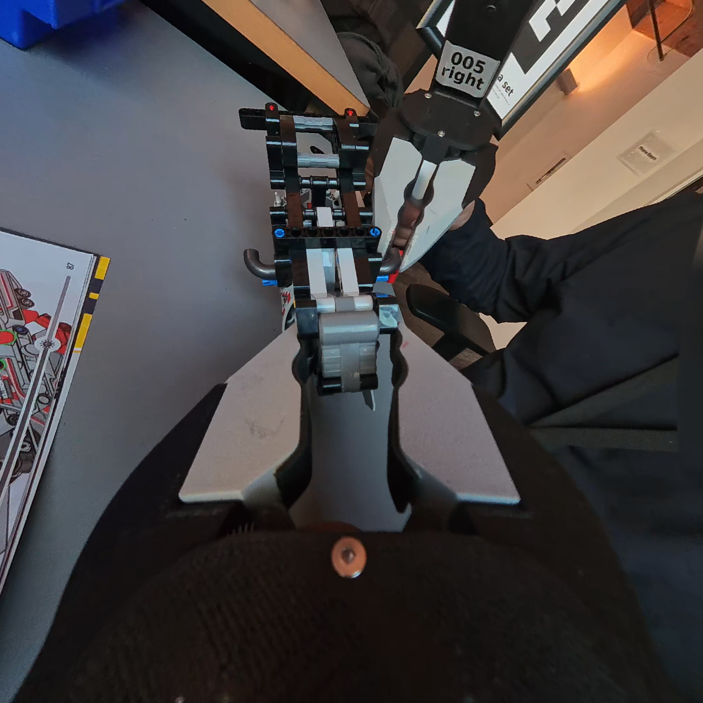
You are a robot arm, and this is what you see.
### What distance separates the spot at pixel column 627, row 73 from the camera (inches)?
149

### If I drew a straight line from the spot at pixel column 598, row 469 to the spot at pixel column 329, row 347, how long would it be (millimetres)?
301

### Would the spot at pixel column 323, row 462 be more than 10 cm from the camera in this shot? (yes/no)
yes

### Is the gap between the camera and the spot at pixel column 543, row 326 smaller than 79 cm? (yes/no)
yes

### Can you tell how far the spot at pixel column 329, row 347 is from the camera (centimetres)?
12

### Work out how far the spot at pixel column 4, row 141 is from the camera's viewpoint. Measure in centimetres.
15

